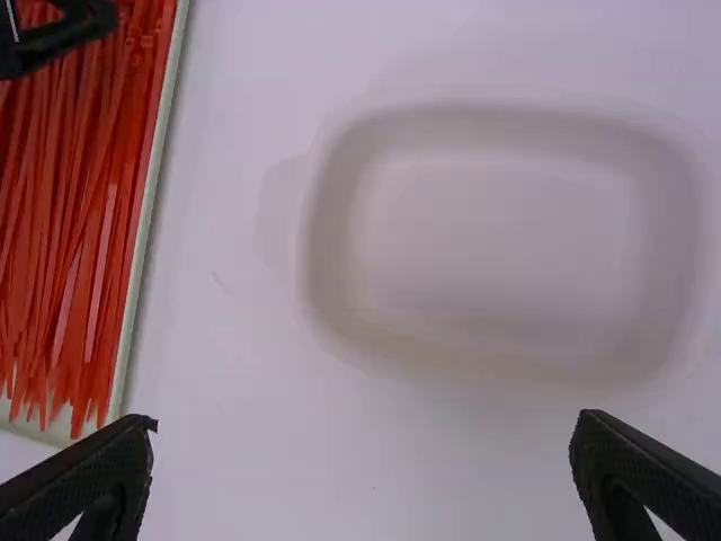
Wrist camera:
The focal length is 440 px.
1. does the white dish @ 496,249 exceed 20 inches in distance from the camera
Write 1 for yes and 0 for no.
0
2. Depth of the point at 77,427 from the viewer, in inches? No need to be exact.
12 inches
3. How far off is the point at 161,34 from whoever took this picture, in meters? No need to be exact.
0.29 meters
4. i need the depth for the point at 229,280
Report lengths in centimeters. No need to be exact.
29 centimeters
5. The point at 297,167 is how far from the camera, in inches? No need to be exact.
11 inches
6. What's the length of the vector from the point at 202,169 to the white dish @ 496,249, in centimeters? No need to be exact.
20 centimeters
